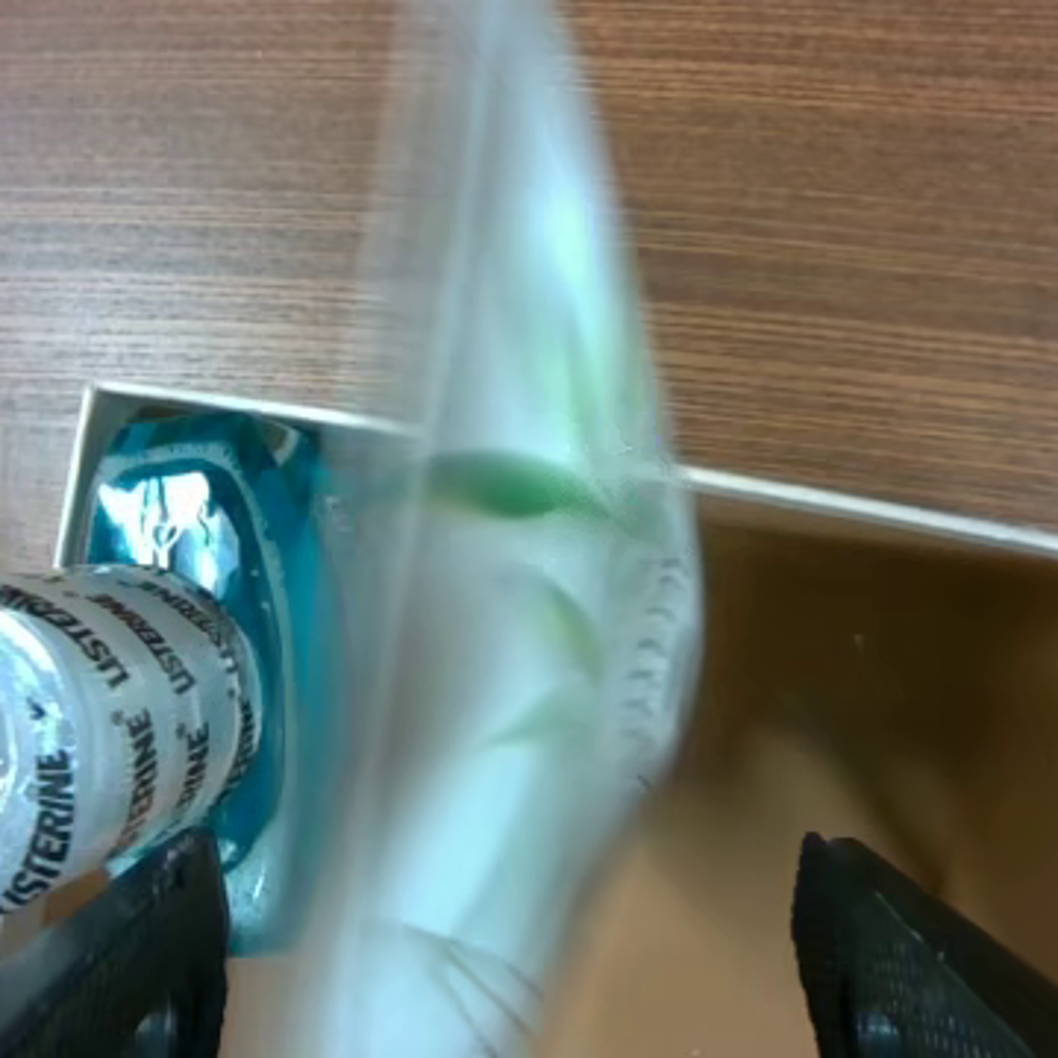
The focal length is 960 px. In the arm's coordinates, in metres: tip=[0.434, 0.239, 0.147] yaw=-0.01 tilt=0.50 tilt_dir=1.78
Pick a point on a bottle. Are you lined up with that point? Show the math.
Bottle: at (30, 724)
Where the gripper would land: (607, 691)
Gap right in the picture ≈ -0.042 m
Gap up in the picture ≈ 0.017 m, ignoring height (the point only appears below the landing spot because of the viewpoint)
Picture right, in the arm's axes = (cos(yaw), sin(yaw)) = (cos(-0.01), sin(-0.01)) = (1.000, -0.010)
Picture up, in the arm's axes = (-sin(yaw), cos(yaw)) = (0.010, 1.000)
Move = gap right × picture right + gap up × picture up = -0.042 × (1.000, -0.010) + 0.017 × (0.010, 1.000) = (-0.042, 0.017) m
Goal = tip + move = (0.434, 0.239) + (-0.042, 0.017) = (0.392, 0.256) m
Distance to move = √((-0.042)² + 0.017²) = 0.045 m
Lined up (within 0.02 m)? 0.045 ≥ 0.02, so no
